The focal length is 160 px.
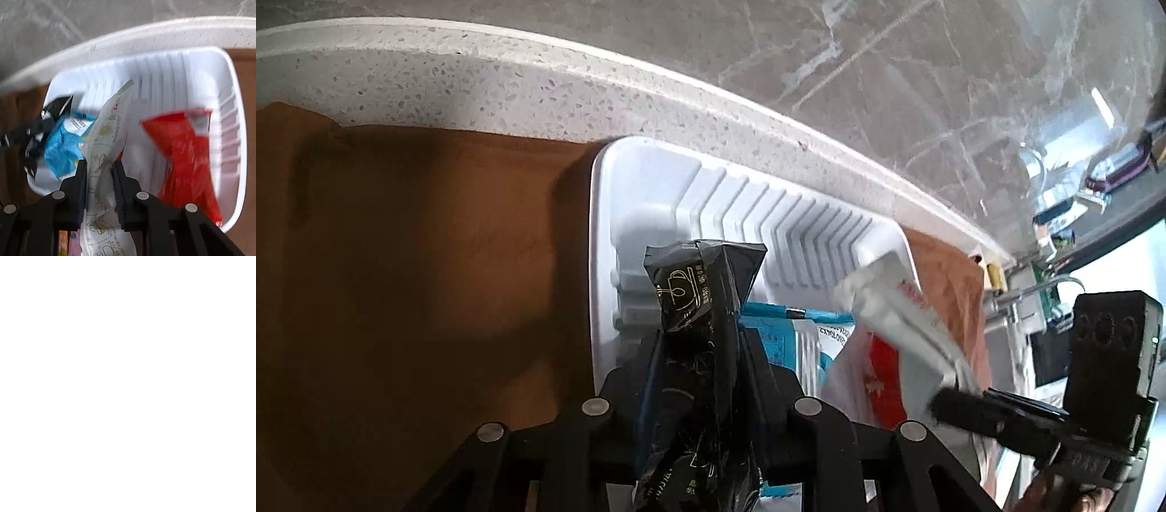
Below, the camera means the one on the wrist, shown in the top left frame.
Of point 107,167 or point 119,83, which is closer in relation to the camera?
point 107,167

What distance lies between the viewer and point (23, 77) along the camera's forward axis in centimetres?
28.8

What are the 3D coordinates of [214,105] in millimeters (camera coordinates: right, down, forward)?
(107, -26, 178)

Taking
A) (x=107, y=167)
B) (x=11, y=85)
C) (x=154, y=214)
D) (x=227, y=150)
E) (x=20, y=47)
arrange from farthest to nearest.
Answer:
(x=11, y=85)
(x=20, y=47)
(x=227, y=150)
(x=107, y=167)
(x=154, y=214)

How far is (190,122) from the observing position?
0.146 meters

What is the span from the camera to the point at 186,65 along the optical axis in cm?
19.8

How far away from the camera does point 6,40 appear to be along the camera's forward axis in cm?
19.0

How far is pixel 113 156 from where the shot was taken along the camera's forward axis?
12.0 cm

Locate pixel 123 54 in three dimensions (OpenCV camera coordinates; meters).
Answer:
(-0.004, -0.105, 0.216)

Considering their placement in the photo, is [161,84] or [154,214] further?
[161,84]

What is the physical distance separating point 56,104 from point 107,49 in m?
0.111

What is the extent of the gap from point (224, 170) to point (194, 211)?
0.355 ft

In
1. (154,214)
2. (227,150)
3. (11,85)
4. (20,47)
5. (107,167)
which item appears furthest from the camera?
(11,85)

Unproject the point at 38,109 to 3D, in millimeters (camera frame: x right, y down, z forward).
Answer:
(-188, -38, 302)

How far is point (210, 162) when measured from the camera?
0.163 meters

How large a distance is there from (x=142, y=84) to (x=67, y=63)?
0.132m

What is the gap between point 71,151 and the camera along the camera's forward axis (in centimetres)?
19.7

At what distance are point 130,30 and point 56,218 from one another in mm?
216

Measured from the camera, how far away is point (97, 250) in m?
0.087

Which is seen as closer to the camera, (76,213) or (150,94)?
(76,213)

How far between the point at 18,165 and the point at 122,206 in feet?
0.983

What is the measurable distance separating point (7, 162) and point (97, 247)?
12.39 inches

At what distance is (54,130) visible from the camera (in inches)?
7.93
